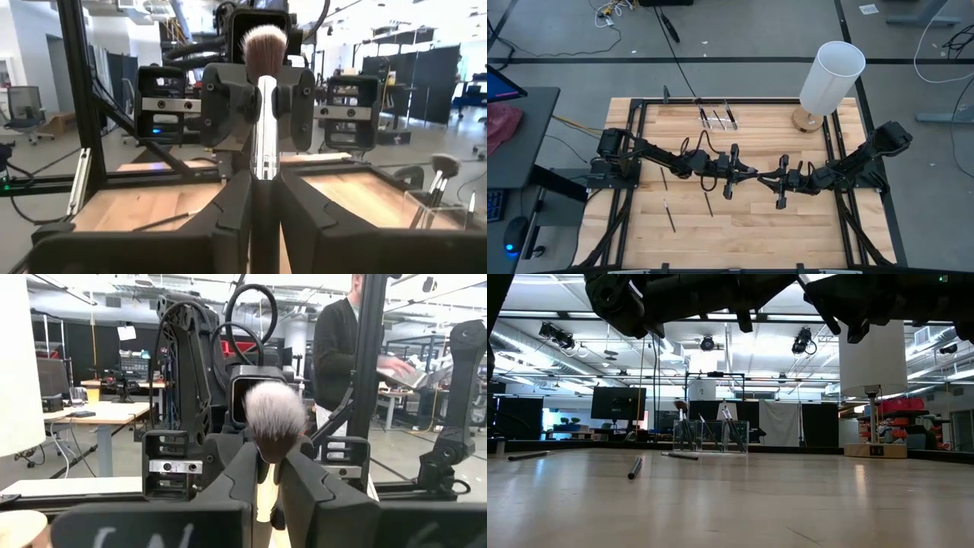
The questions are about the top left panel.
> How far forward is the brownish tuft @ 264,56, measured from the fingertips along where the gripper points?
That'd be 39 millimeters.
